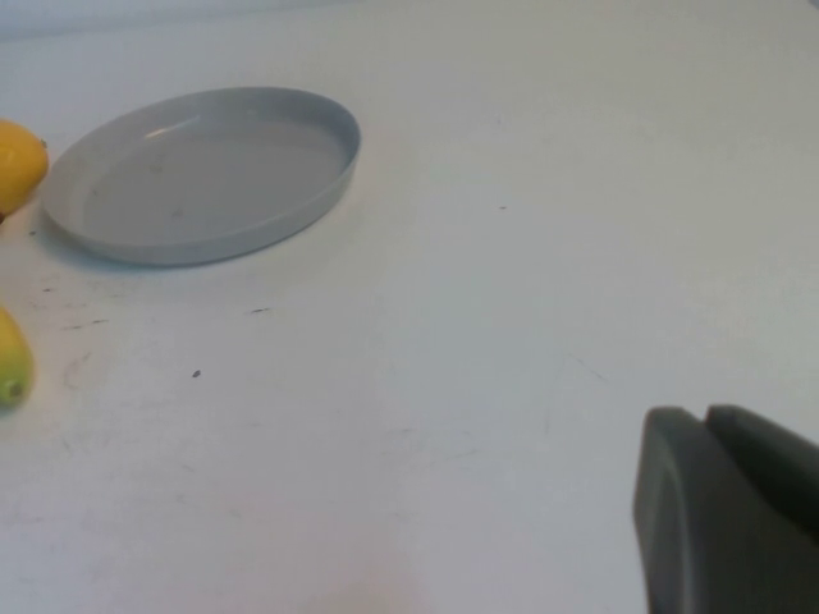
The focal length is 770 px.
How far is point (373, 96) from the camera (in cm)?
53.1
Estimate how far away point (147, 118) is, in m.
0.495
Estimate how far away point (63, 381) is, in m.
0.333
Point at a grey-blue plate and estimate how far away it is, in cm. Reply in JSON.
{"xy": [197, 172], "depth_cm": 46.0}
